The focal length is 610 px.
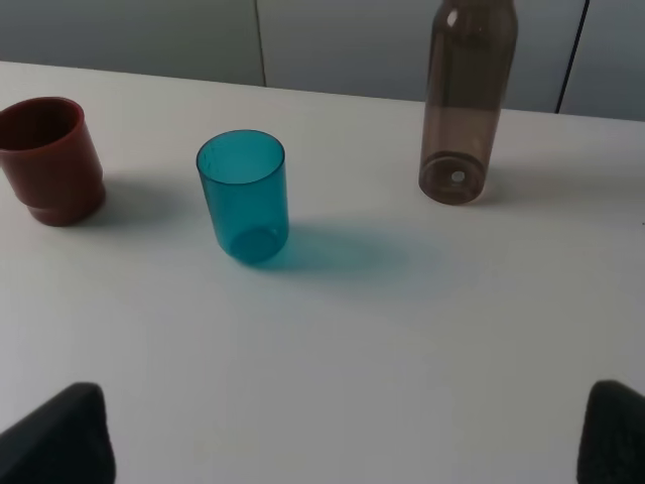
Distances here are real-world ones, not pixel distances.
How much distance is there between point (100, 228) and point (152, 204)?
52 mm

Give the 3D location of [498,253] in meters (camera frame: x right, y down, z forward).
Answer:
(0.151, 0.009, 0.537)

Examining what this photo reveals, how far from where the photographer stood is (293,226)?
0.562 meters

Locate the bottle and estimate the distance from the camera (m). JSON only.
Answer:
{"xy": [466, 100], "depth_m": 0.507}

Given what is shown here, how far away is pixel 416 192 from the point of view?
596 millimetres

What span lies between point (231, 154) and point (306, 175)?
105 millimetres

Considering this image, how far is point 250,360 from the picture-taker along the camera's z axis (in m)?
0.459

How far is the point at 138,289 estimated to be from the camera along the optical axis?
50.7 cm

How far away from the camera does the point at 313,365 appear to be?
0.457 metres

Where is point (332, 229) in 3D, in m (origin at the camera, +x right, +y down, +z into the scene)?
(0.007, -0.013, 0.557)

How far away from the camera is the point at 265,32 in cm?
84.6

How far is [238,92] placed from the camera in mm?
714

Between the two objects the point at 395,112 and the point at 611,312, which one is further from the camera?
the point at 395,112

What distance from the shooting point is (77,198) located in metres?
0.553

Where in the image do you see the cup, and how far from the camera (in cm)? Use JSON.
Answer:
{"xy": [246, 197], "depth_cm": 48.0}

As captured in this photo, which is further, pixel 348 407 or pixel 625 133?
pixel 625 133

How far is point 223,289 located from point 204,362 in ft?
0.230

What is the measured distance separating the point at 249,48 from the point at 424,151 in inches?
15.95
